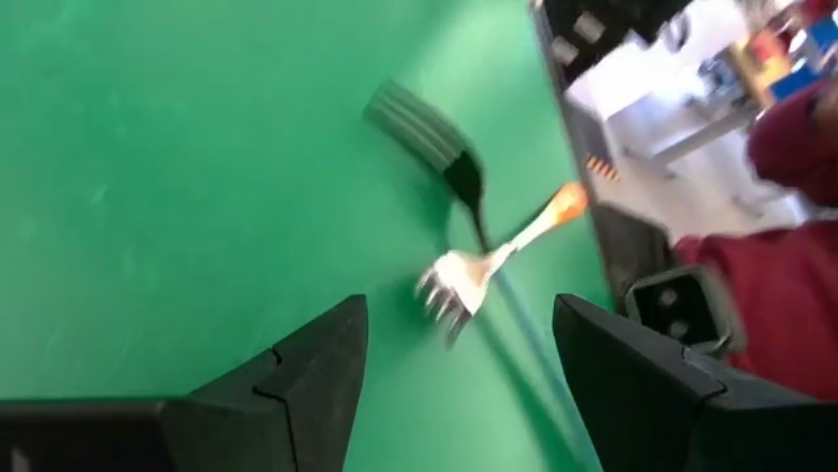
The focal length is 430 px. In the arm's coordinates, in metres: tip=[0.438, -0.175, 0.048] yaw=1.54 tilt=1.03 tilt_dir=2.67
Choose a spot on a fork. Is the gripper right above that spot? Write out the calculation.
Fork: pixel (458, 275)
Spot straight below the gripper: (370, 355)
Offset right in the image ≈ 0.027 m
Offset up in the image ≈ 0.031 m
Image right, in the arm's axes = (cos(yaw), sin(yaw)) = (cos(1.54), sin(1.54)) = (0.031, 1.000)
Image up, in the arm's axes = (-sin(yaw), cos(yaw)) = (-1.000, 0.031)
Move = offset right * image right + offset up * image up = 0.027 * (0.031, 1.000) + 0.031 * (-1.000, 0.031) = (-0.030, 0.028) m
New position = tip + move = (0.438, -0.175) + (-0.030, 0.028) = (0.408, -0.147) m
Length of the move = sqrt((-0.030)^2 + 0.028^2) = 0.041 m
Lined up (within 0.02 m)? 0.041 >= 0.02, so no
